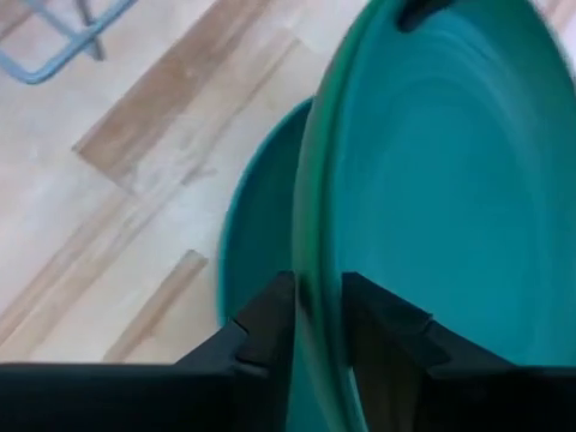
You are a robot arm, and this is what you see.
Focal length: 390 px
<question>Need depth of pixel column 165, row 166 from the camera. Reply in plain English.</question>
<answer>From the viewpoint of this photo, pixel column 165, row 166 is 238 mm away.</answer>
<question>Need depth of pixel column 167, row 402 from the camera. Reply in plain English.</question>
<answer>From the viewpoint of this photo, pixel column 167, row 402 is 34 mm away.</answer>
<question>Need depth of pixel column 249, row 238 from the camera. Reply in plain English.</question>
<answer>From the viewpoint of this photo, pixel column 249, row 238 is 244 mm away.</answer>
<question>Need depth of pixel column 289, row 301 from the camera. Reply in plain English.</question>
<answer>From the viewpoint of this photo, pixel column 289, row 301 is 82 mm away.</answer>
